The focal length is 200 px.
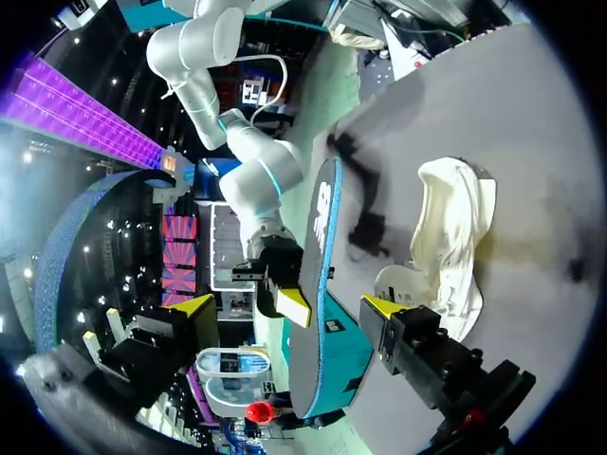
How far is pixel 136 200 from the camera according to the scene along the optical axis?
487.3cm

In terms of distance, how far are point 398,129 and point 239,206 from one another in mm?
379

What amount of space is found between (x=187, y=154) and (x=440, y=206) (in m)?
7.35

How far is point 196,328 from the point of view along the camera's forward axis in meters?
0.07

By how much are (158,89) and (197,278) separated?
7055 mm

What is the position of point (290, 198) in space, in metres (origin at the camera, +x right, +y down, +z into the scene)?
(-0.127, -0.619, 4.384)

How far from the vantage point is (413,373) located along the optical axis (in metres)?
0.05

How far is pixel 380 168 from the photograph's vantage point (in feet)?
1.43

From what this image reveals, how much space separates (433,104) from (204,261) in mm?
7668

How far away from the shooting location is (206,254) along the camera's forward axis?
267.87 inches

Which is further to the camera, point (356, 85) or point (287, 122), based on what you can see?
point (287, 122)

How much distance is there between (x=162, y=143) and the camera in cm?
556.8

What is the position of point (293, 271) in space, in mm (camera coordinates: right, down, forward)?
(-4, 55, 244)

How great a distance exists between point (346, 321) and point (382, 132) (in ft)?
1.65

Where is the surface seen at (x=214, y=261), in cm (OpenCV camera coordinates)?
(-302.1, 127.2, 694.5)

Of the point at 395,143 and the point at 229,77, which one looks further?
the point at 229,77

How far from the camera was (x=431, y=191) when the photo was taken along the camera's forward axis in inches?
8.52

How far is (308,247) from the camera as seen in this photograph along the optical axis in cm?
18.3

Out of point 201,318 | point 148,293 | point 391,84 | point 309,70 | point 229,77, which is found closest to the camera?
point 201,318

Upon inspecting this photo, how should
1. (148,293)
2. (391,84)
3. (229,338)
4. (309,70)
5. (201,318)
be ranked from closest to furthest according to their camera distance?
(201,318), (391,84), (309,70), (148,293), (229,338)

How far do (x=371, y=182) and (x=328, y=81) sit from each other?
297.2 centimetres

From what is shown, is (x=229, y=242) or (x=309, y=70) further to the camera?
(x=229, y=242)

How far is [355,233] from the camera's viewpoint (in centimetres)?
54.2
